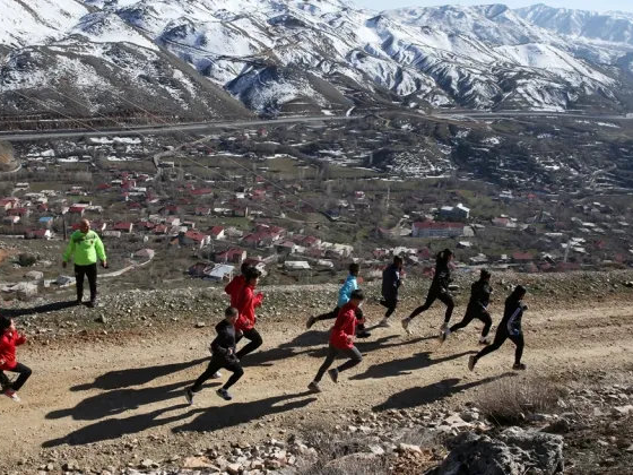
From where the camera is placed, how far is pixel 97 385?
708 centimetres

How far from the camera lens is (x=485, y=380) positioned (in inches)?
318

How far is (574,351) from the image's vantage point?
9.06 metres

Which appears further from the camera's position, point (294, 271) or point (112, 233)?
point (112, 233)

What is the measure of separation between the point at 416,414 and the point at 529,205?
181ft

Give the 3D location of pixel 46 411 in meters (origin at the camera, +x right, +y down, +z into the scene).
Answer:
(-3.03, 1.95, 6.45)

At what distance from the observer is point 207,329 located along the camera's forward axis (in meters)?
8.94

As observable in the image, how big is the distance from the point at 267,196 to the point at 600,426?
149 ft

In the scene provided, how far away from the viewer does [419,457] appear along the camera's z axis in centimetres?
597

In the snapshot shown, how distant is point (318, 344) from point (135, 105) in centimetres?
7441

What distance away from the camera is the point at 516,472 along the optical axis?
4468 millimetres

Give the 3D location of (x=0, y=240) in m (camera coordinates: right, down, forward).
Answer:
(-15.12, 0.13, 27.40)

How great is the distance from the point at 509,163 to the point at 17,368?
79712 millimetres

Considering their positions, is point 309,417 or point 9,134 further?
point 9,134

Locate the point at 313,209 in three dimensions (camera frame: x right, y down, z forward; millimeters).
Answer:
(-247, -2235, 47186)

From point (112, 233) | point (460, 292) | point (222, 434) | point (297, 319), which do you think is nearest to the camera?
point (222, 434)

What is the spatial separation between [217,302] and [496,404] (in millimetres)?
4823

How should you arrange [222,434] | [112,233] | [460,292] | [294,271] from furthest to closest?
[112,233] → [294,271] → [460,292] → [222,434]

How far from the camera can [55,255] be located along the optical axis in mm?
24104

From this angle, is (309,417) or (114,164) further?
(114,164)

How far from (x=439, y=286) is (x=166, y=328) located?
14.3 ft

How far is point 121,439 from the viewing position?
6085mm

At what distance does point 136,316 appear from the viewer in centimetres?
900
